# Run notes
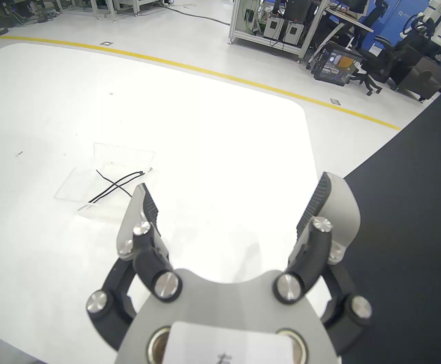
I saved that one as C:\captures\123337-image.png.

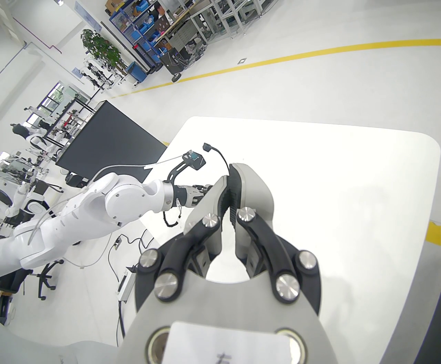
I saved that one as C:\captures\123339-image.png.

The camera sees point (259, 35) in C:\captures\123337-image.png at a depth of 103.1 in.
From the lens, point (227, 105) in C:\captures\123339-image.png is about 88.9 in away.
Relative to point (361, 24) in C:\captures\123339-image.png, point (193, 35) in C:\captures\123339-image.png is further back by 101.4 in.
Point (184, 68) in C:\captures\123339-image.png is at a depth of 168.3 in.
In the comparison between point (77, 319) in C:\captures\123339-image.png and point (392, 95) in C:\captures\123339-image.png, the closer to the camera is point (392, 95) in C:\captures\123339-image.png.
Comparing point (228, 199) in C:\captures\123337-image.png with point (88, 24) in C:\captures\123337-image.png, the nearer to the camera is point (228, 199) in C:\captures\123337-image.png.
